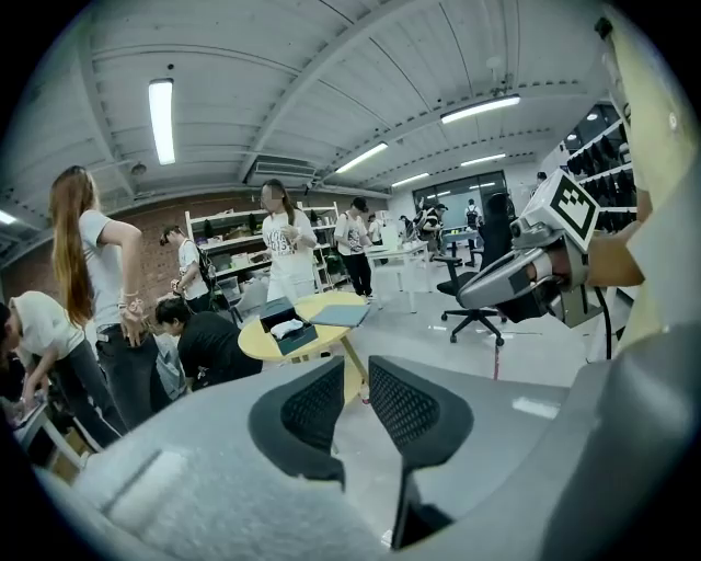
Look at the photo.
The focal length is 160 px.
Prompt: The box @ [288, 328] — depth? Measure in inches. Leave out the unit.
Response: 22.2

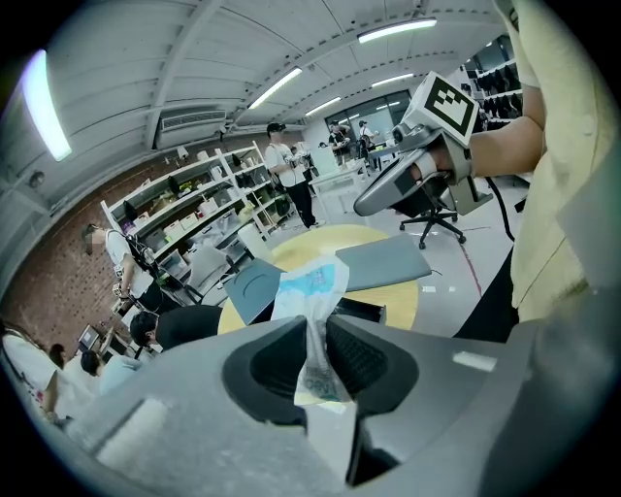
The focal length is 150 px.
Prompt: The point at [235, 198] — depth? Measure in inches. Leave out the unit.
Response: 95.4

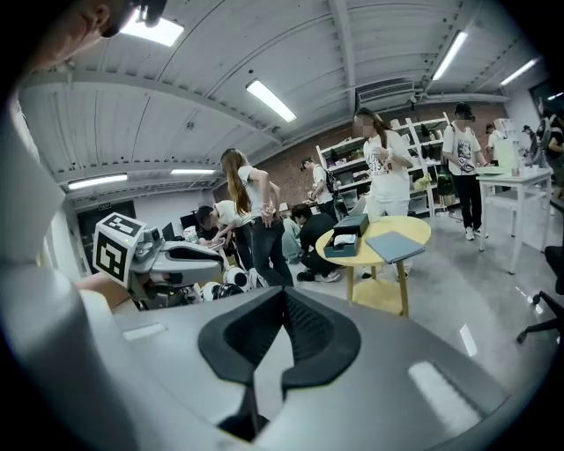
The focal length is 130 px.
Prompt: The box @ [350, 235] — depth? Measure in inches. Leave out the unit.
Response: 24.1

